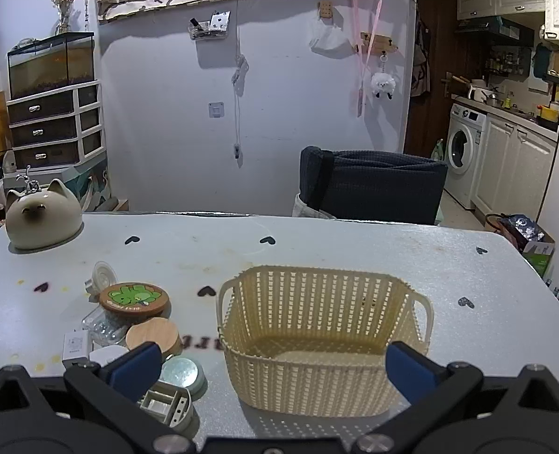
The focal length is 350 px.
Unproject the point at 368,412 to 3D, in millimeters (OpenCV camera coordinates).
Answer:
(87, 178, 295)

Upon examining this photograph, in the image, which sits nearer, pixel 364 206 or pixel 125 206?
pixel 364 206

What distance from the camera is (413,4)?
98.9 cm

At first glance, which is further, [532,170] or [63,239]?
[532,170]

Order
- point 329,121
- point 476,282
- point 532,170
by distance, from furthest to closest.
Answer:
1. point 532,170
2. point 329,121
3. point 476,282

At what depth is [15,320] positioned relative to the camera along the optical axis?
1.330 ft

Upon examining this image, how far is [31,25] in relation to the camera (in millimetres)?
947

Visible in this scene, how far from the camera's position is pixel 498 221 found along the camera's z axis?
68.63 inches

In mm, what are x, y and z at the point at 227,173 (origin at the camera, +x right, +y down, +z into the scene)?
(-198, -206, 1308)

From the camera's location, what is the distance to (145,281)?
20.18 inches

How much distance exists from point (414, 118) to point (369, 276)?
3098 mm

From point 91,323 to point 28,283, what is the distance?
0.196m

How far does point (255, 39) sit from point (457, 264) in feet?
3.157

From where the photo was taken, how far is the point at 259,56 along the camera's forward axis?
1.106 m

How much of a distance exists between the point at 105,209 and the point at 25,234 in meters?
0.736

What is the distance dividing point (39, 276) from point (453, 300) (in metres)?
0.697

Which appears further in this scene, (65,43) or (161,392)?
(65,43)

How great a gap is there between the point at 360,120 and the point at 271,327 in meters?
0.977

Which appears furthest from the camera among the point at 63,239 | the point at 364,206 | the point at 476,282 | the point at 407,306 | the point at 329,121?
the point at 329,121

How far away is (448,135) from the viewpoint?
289.3cm

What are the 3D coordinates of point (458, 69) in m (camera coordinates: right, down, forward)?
(1.708, -1.549, 2.794)

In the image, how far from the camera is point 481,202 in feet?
7.878

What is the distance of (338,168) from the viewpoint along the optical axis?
81.8 centimetres
